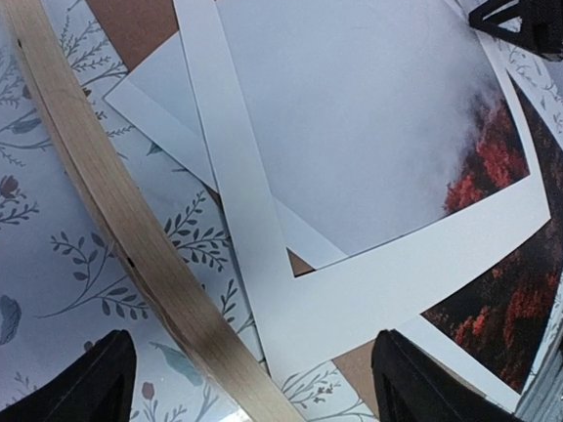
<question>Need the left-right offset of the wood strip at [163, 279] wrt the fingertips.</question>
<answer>Left 4 cm</answer>
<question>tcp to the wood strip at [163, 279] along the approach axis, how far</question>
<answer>~3 cm</answer>
